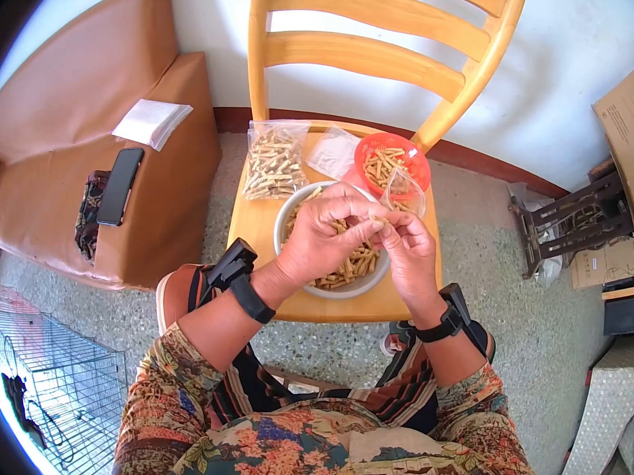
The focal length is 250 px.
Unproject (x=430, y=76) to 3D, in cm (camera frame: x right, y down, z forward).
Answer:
(19.5, -29.2, 34.9)

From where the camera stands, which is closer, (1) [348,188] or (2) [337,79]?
(1) [348,188]

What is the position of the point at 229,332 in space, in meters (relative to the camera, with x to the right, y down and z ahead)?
(-0.098, 0.104, 0.252)

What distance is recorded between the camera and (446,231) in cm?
94.8

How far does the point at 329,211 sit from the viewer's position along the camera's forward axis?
0.258 meters

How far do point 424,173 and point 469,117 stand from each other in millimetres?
544

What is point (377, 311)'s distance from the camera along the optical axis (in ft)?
1.391

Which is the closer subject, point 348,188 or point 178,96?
point 348,188

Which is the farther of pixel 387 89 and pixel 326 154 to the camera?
pixel 387 89

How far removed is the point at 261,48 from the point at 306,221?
290 millimetres

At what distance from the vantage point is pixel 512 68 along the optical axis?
447 millimetres

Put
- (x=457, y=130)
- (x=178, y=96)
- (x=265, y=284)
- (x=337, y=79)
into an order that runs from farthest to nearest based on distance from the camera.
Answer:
(x=457, y=130) → (x=337, y=79) → (x=178, y=96) → (x=265, y=284)

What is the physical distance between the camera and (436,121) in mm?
454

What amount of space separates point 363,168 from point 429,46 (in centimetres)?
41.6

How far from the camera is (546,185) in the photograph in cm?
96.1

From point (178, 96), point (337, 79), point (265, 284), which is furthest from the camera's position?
point (337, 79)

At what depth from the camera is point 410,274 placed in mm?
288

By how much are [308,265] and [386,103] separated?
2.404 feet

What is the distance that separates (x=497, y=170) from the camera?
100.4cm

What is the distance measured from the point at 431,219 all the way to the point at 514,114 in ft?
2.104

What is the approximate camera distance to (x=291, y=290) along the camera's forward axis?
0.925 feet

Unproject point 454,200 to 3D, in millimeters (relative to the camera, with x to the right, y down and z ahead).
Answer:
(619, -169, 1008)

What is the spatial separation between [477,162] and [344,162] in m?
0.885
